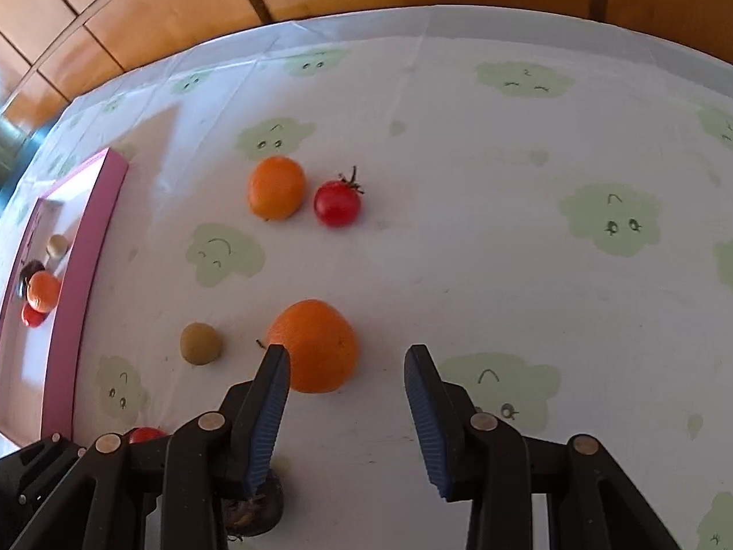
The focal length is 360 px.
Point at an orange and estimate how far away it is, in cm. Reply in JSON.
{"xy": [320, 341], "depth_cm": 14.3}
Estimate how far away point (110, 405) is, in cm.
19.9
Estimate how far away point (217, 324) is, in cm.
20.1
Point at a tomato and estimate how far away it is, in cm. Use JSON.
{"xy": [336, 204], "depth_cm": 18.8}
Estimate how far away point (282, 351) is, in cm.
11.4
